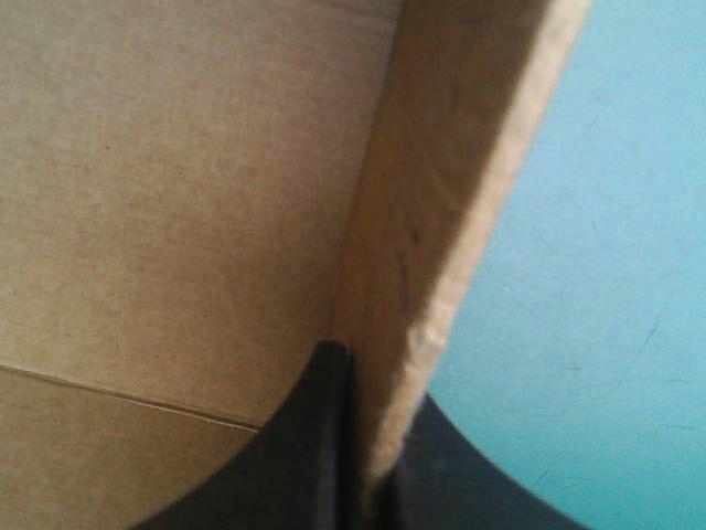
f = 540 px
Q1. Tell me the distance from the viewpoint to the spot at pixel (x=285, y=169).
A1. Approximately 23.1 cm.

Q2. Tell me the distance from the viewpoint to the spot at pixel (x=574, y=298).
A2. Approximately 24.3 cm.

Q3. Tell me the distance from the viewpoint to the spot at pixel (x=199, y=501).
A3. Approximately 6.4 cm.

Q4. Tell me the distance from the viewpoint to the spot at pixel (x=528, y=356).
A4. Approximately 24.6 cm.

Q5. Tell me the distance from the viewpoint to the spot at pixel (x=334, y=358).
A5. Approximately 10.9 cm.

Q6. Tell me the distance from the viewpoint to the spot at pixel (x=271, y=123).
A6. Approximately 23.0 cm.

